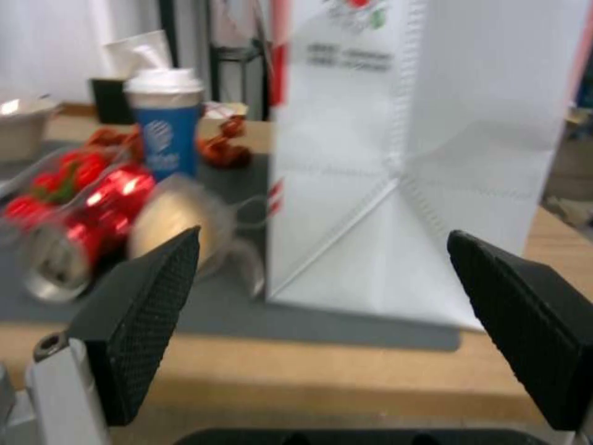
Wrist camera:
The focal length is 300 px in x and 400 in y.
Query: Camera-to-bag at (419, 154) range? Round it. Answer in a sentence.
Result: The depth of the bag at (419, 154) is 22 centimeters.
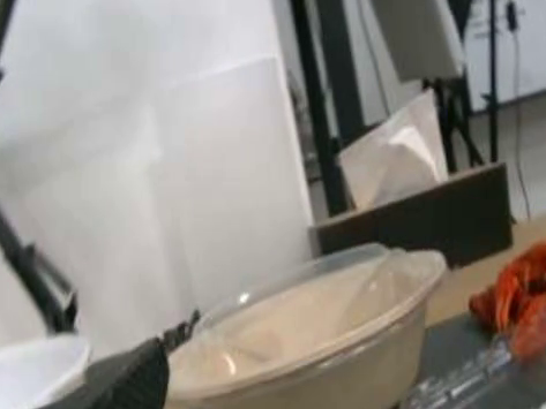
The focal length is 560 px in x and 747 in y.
Query: Camera-to-beige bowl at (318, 362) range? Round it. Answer in a sentence.
Result: The depth of the beige bowl at (318, 362) is 31 centimeters.
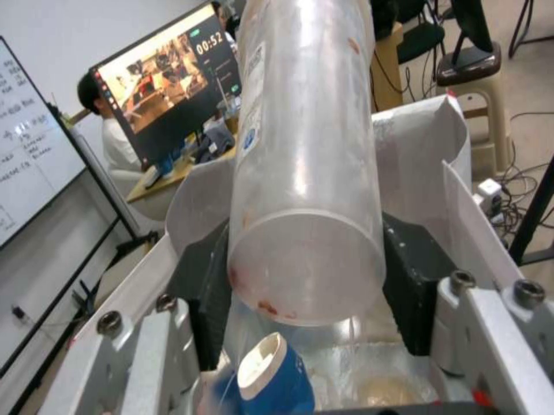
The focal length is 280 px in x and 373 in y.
Query: Camera-to-spot at (94, 208) range? Round it. Answer in a sentence.
Result: The depth of the spot at (94, 208) is 280 centimeters.
